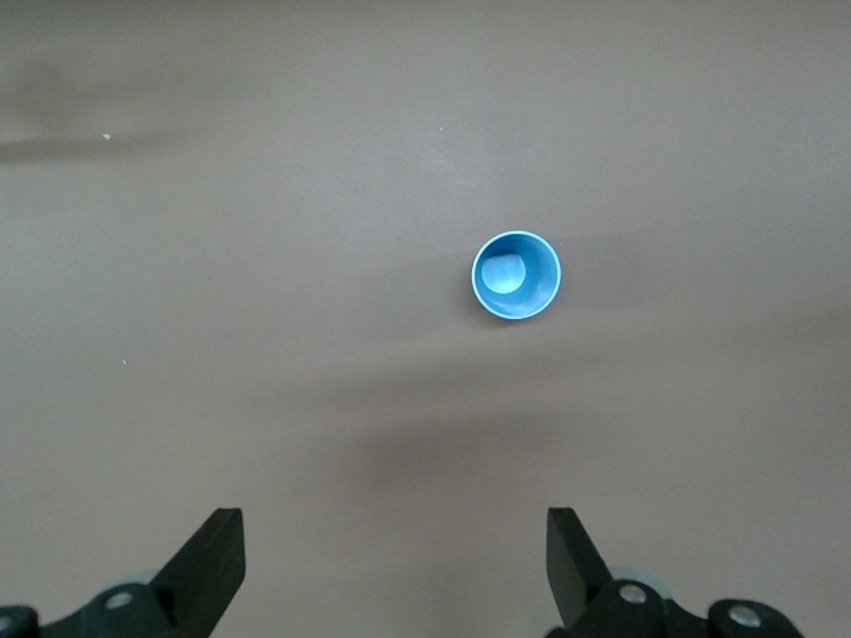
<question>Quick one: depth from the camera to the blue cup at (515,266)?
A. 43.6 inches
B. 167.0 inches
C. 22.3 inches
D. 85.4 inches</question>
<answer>C. 22.3 inches</answer>
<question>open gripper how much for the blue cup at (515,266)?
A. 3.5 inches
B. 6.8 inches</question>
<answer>A. 3.5 inches</answer>
